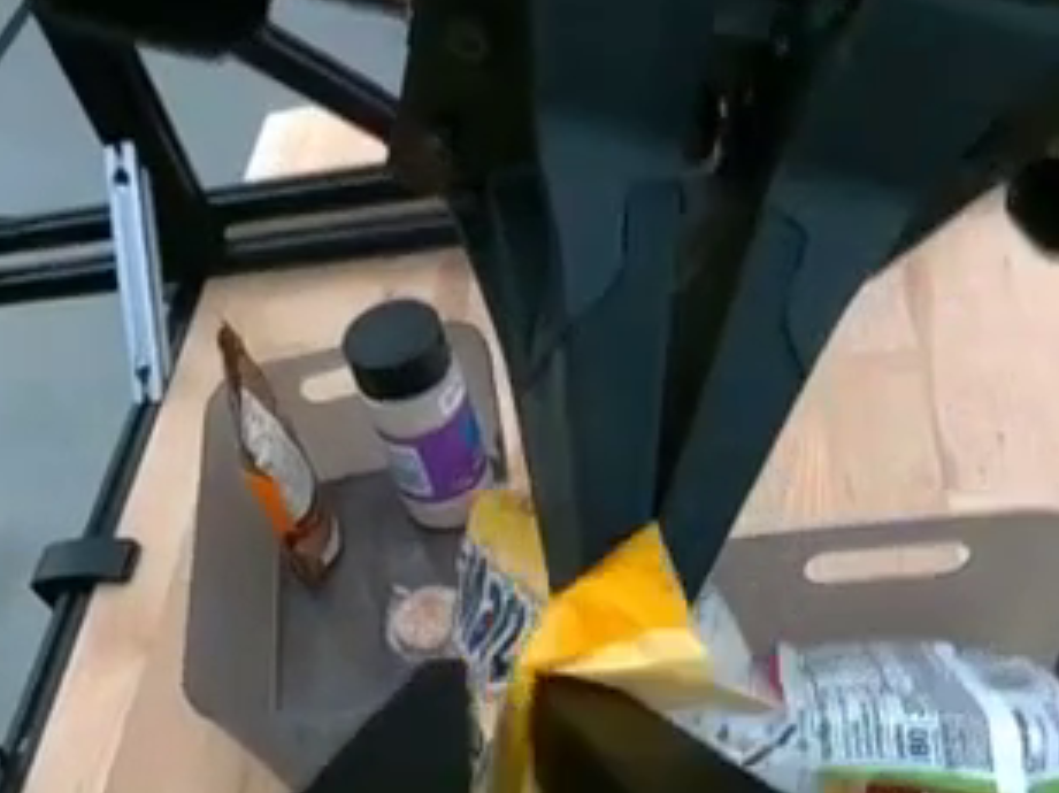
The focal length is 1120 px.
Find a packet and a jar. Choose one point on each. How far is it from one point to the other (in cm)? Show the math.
Packet: at (270, 453), depth ~ 49.7 cm
Jar: at (401, 363), depth ~ 47.5 cm
Offset in the image plane ~ 6.9 cm
Depth offset = 49.7 - 47.5 = 2.2 cm
Straight-line distance = sqrt(offset in the image plane**2 + depth offset**2) = sqrt(6.9**2 + 2.2**2) = 7.2 cm
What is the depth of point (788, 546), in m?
0.410
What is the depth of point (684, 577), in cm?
12.5
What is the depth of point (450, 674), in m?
0.102
